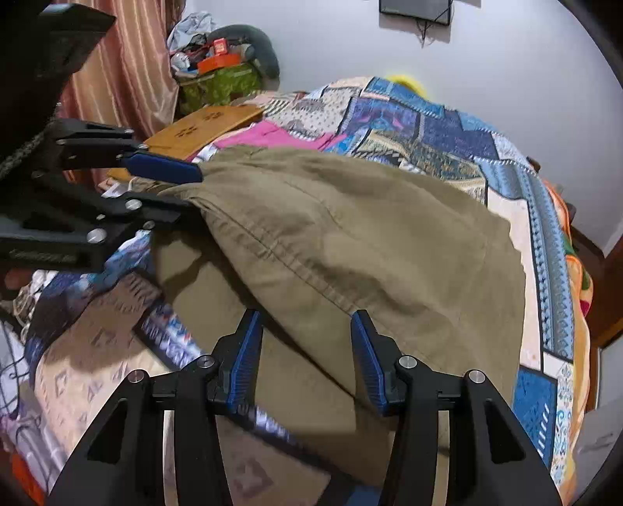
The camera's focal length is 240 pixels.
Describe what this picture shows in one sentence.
Black robot grippers with blue pads are working around an olive-brown garment on a bed with a patterned patchwork cover, with a cluttered pile and a curtain behind.

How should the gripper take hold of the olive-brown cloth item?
Pinch a folded edge gently and lift slowly so the fabric doesn't slip or bunch up.

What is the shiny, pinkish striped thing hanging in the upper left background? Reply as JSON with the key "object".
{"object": "curtain"}

Tell me the distance between the camera and the point at (124, 181). Use cm.
52.0

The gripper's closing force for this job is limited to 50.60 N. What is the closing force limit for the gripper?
The closing force limit is 50.60 N.

Which sits further from the lens, the point at (274, 335) or the point at (431, 296)?
point at (431, 296)

